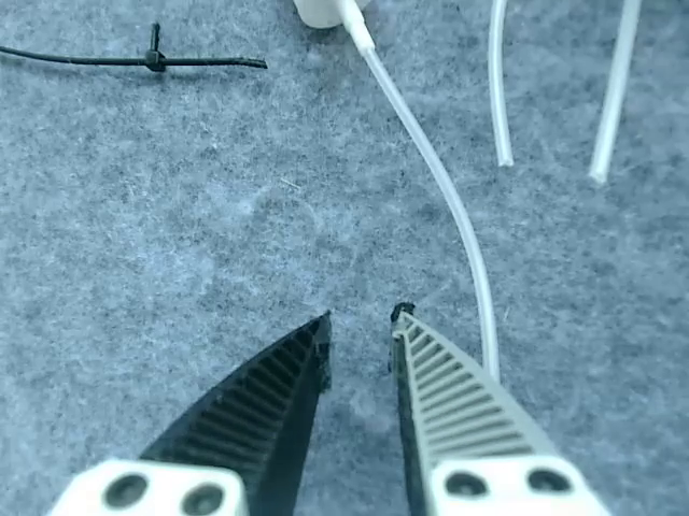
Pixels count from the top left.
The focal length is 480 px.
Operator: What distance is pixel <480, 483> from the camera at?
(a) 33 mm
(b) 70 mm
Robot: b
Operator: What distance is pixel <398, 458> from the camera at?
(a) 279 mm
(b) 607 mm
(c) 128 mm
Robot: c
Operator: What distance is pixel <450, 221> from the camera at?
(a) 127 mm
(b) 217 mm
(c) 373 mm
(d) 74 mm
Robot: a
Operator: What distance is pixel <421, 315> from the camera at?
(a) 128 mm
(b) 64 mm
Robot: a
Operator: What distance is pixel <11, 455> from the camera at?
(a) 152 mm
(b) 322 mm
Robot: a
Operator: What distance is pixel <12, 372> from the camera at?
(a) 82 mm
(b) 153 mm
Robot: b
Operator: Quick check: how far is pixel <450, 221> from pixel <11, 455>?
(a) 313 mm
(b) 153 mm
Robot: b
